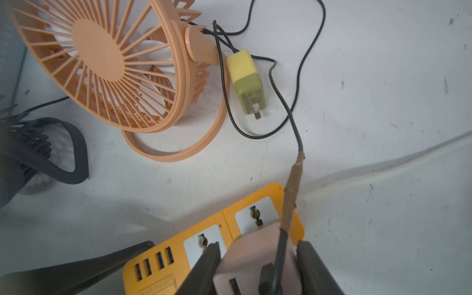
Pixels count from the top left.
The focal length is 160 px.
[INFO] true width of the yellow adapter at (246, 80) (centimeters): 2.6
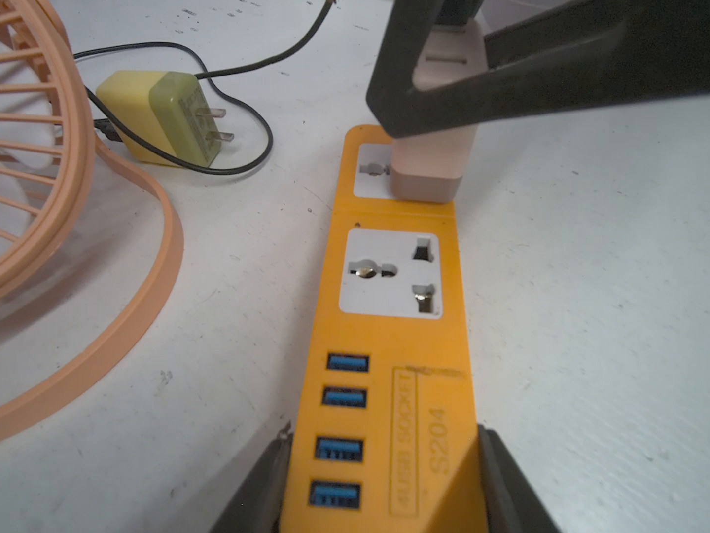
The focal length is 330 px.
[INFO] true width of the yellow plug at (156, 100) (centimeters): 4.4
